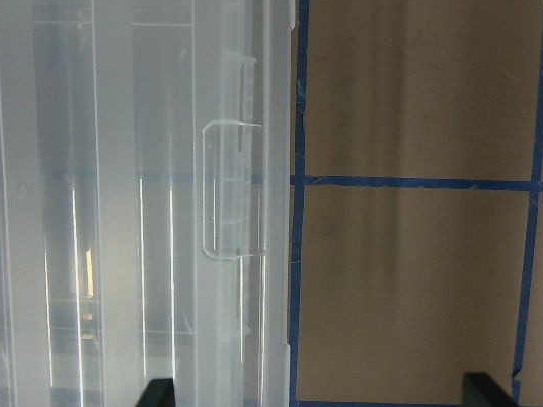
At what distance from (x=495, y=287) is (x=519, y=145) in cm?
14.5

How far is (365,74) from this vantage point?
46.1 centimetres

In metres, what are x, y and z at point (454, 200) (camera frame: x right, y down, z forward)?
(0.184, -0.003, 0.470)

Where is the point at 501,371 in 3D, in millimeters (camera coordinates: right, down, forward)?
(242, 176, 485)

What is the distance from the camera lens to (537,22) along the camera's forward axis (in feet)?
1.479

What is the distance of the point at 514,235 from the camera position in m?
0.471

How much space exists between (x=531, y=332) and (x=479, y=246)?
0.108 metres

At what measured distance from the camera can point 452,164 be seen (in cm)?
46.7

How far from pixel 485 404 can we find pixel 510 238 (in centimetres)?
39.2

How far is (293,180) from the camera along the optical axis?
47.2cm

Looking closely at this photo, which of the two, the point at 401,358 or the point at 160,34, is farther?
the point at 401,358

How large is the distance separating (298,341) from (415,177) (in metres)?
0.207

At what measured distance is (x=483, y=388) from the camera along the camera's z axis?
130 millimetres

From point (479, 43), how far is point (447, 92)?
5.5 centimetres

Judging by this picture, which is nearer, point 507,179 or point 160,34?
point 160,34

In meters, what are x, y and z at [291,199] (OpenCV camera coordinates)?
(0.020, -0.004, 0.473)

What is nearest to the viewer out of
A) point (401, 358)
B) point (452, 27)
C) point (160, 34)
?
point (160, 34)

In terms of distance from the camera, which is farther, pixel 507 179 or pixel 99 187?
pixel 507 179

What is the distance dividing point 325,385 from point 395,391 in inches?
2.93

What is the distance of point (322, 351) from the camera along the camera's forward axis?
489 millimetres

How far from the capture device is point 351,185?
472 mm

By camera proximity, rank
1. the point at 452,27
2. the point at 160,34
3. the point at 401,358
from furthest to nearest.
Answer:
1. the point at 401,358
2. the point at 452,27
3. the point at 160,34

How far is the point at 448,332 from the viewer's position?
483 millimetres
